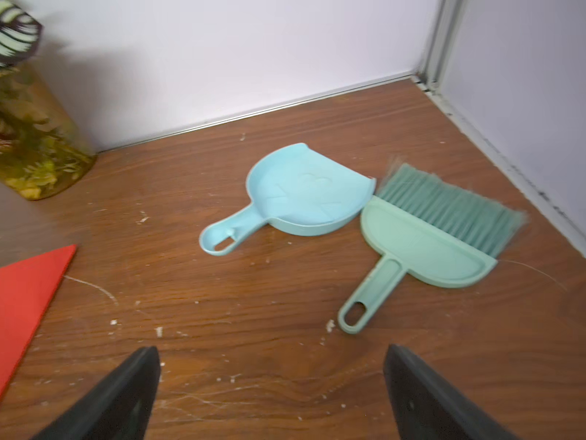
Could you estimate how far the green brush at column 439, row 231 is from the fingertips of the gripper? No need to be exact.
Answer:
roughly 23 cm
What's the approach distance from the fingertips to the light blue dustpan at column 307, row 194? No need to be exact.
Answer:
roughly 23 cm
How far left or right should I steer the arm to line up with the light blue dustpan at column 307, row 194? No need to be exact.
Answer:
6 cm right
